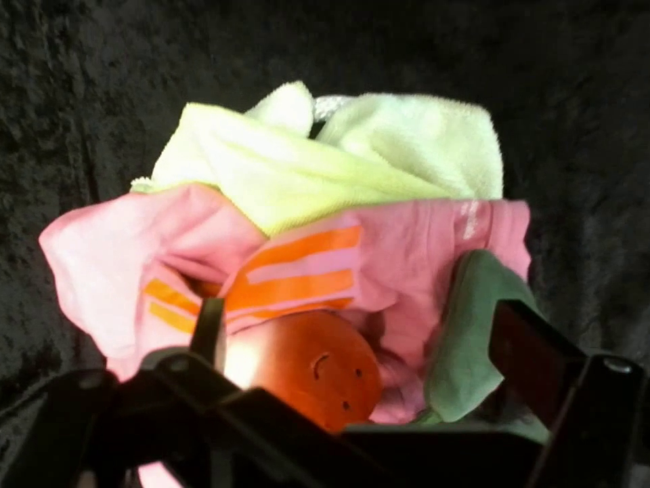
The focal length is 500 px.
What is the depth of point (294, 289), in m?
0.213
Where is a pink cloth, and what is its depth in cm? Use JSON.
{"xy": [420, 238], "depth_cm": 22.8}
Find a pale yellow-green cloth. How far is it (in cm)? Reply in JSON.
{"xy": [420, 138], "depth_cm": 26.1}
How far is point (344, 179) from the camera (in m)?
0.240
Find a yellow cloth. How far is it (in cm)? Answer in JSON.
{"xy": [299, 170], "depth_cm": 23.4}
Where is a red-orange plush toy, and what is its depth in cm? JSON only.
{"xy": [306, 366], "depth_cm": 20.3}
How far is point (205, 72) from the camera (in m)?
0.298
